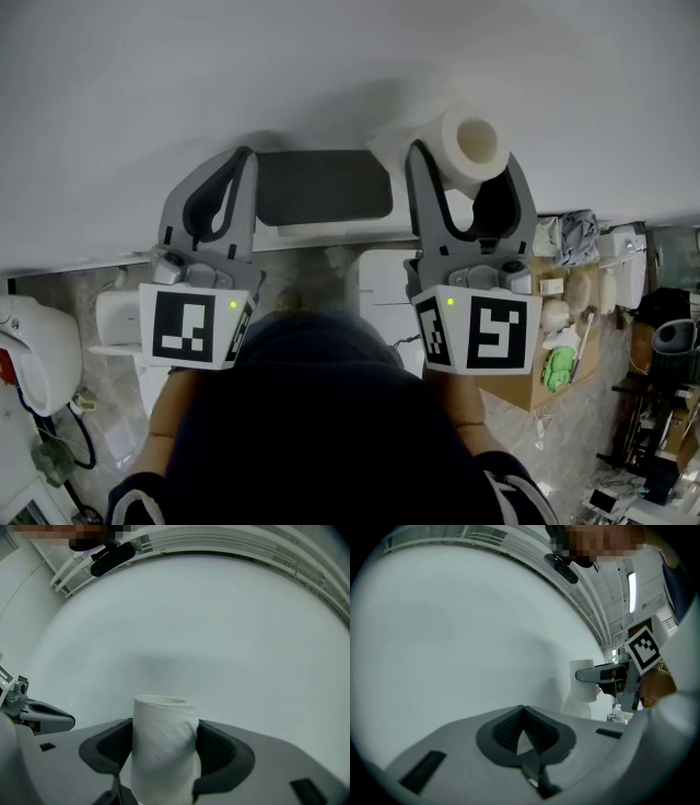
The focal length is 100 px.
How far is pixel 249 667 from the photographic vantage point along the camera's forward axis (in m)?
0.171

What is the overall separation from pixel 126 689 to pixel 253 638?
306mm

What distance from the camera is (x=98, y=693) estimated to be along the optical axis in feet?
0.609

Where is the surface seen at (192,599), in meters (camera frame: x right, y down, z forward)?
(0.058, -0.206, 0.283)

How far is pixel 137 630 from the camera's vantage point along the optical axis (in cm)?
25.0

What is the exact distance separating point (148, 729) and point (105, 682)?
0.633 feet

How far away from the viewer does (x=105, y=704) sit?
172mm

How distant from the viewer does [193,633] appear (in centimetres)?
22.0

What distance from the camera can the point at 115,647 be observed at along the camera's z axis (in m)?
0.235

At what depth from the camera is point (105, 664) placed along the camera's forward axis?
217mm

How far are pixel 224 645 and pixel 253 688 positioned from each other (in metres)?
0.101

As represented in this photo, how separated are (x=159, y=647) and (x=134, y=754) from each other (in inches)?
7.53

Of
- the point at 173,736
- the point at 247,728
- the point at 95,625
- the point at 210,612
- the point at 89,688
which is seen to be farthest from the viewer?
the point at 95,625

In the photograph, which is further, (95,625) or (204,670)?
(95,625)

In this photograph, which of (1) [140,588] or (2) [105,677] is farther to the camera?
(1) [140,588]

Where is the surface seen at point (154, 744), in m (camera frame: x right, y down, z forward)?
(-0.014, 0.059, 0.060)

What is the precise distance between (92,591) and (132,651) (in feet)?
3.368

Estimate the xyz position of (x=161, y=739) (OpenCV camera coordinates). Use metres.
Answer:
(-0.009, 0.054, 0.060)

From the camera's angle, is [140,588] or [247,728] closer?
[247,728]

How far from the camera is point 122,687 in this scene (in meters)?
0.184

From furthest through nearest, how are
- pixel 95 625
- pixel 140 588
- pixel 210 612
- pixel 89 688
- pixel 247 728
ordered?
pixel 140 588
pixel 95 625
pixel 210 612
pixel 89 688
pixel 247 728

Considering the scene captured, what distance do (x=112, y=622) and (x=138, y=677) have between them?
0.245m

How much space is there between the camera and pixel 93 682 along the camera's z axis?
7.85 inches
